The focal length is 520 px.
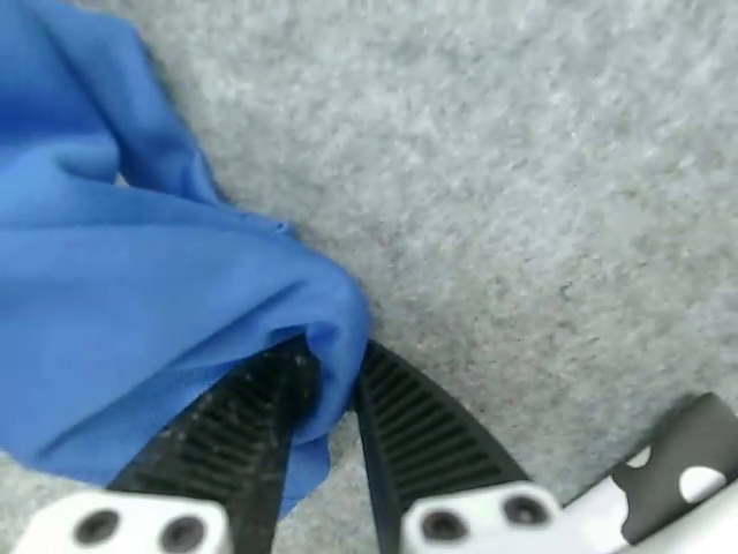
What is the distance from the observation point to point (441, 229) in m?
0.110

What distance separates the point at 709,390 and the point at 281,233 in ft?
0.357

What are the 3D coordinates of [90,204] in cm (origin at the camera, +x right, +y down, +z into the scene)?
(-4.8, -1.2, 9.4)

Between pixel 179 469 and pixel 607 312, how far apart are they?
94 mm

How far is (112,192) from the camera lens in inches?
3.70

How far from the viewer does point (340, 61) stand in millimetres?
97

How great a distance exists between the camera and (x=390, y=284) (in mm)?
115

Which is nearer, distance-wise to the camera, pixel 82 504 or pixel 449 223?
pixel 82 504

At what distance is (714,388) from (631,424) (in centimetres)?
2.1

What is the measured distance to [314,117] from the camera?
0.101 meters

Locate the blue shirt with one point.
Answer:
(140, 300)

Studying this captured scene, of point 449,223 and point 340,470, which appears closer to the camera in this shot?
point 449,223

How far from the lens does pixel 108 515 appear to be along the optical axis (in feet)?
0.241

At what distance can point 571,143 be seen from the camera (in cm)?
10.4

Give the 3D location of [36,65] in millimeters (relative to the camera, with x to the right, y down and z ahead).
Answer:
(-54, -34, 86)

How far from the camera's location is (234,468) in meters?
0.087

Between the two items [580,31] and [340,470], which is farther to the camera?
[340,470]
